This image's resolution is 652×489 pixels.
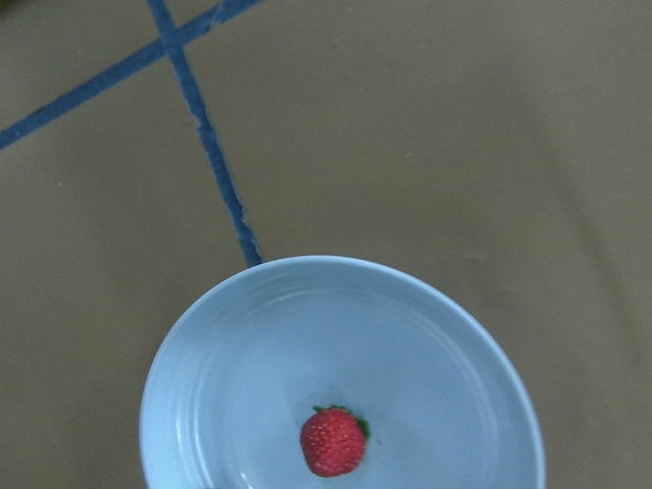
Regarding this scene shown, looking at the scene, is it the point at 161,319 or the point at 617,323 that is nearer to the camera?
the point at 617,323

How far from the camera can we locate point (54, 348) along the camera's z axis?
285 mm

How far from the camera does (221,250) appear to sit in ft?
0.832

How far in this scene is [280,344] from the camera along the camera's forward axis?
24.3 cm

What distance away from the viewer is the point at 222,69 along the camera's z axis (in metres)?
0.243

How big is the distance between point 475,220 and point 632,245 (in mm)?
68

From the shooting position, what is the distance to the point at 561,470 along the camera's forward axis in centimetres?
21.9

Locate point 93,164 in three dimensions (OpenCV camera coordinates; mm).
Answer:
(-132, -44, 266)

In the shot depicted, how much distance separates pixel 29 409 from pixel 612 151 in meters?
0.355

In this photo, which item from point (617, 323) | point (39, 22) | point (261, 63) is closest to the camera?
point (617, 323)

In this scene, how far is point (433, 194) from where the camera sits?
0.226 m

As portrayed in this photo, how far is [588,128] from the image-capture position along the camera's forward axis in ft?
0.684

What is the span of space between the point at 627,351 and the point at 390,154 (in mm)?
140

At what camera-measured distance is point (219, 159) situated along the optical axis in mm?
249

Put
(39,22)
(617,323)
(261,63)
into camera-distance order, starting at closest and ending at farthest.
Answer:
(617,323), (261,63), (39,22)

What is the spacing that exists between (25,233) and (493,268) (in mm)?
266

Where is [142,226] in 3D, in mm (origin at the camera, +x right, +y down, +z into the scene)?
(-103, -9, 263)

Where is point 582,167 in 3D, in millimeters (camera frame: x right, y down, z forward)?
(115, -34, 211)

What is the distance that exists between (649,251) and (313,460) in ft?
0.600

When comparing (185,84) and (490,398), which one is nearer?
(490,398)

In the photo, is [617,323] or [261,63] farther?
[261,63]

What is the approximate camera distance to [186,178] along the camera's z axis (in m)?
0.254

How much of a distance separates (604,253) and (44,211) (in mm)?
299
